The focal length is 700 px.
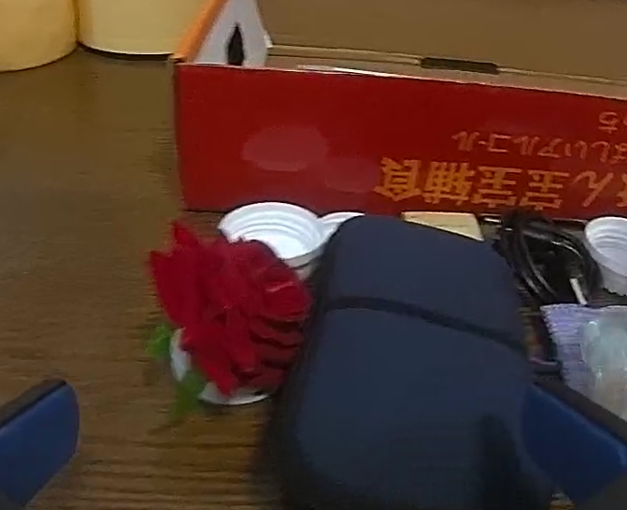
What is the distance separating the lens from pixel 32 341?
240 mm

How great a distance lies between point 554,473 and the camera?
0.125 meters

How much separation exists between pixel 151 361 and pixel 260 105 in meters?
0.112

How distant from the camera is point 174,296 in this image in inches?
7.81

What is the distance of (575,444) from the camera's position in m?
0.118

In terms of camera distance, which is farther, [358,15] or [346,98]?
[358,15]

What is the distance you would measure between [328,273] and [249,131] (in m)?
0.088

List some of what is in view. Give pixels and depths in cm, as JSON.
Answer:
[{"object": "dark blue pouch", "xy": [409, 374], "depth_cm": 18.2}]

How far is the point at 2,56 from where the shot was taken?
17.83 inches

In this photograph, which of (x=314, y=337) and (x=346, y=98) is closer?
(x=314, y=337)

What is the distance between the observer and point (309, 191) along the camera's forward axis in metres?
0.303

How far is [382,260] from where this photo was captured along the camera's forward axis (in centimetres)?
22.8

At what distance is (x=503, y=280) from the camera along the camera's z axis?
236mm

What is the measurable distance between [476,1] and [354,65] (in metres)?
0.100

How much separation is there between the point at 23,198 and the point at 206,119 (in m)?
0.107

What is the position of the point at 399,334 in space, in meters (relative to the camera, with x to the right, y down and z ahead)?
(0.024, 0.022, 0.195)

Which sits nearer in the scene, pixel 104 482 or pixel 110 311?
pixel 104 482

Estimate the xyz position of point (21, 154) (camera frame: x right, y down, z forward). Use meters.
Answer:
(-0.160, -0.054, 0.357)
